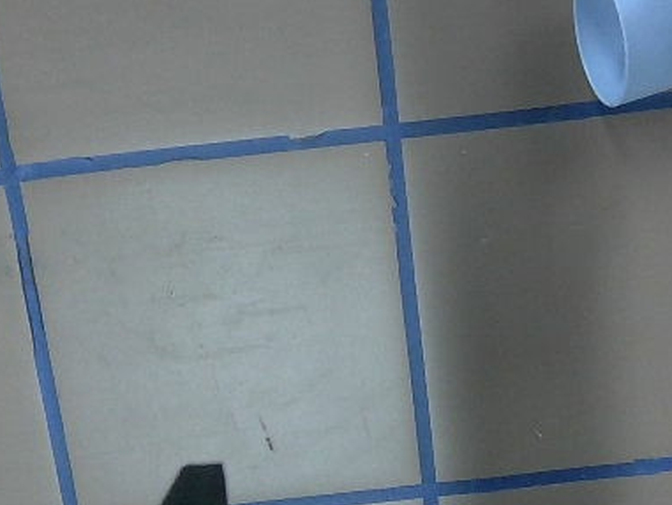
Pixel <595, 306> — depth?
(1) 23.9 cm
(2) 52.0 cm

(2)

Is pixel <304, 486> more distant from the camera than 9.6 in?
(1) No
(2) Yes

(2)

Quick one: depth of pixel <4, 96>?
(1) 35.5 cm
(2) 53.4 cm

(2)

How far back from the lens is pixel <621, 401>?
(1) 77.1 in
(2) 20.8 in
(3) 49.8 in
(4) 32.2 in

(2)

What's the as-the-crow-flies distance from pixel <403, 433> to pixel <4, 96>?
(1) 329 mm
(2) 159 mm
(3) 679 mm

(1)

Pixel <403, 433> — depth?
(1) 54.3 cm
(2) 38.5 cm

(1)

